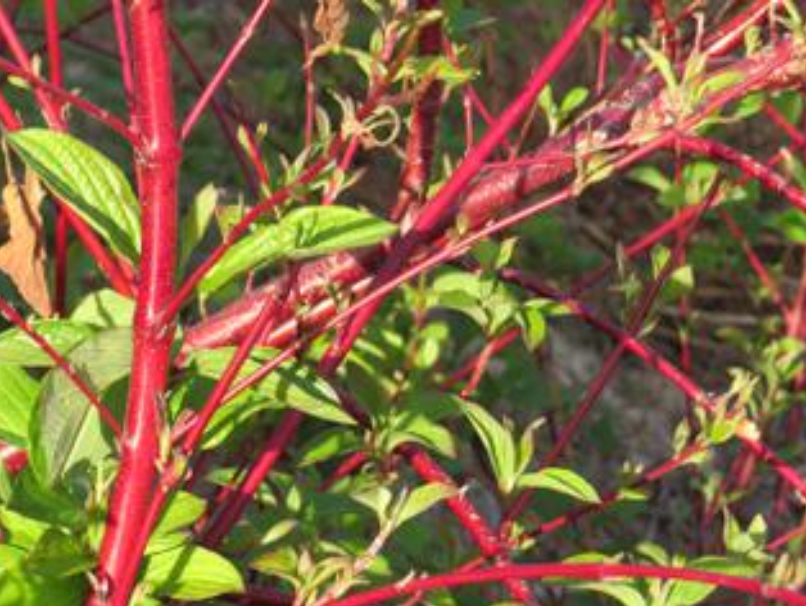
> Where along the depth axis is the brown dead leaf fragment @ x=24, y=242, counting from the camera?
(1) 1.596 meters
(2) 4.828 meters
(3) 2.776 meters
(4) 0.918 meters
4
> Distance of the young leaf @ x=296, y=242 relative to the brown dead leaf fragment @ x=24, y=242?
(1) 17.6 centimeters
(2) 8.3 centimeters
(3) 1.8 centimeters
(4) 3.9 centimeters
2
